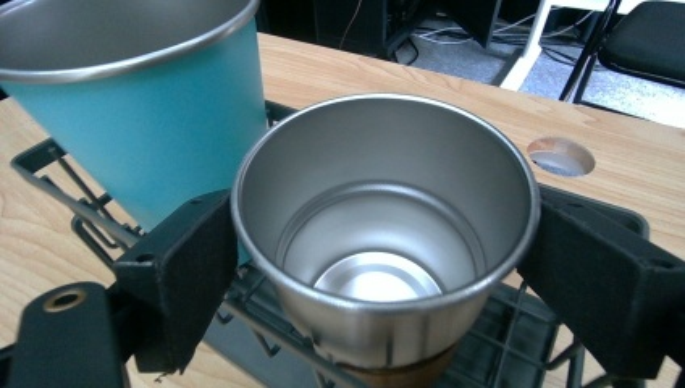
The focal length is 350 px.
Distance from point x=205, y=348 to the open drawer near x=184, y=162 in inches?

Not in view

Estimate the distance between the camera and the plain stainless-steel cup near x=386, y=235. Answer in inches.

Roughly 5.4 in

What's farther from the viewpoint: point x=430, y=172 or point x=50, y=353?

Point x=430, y=172

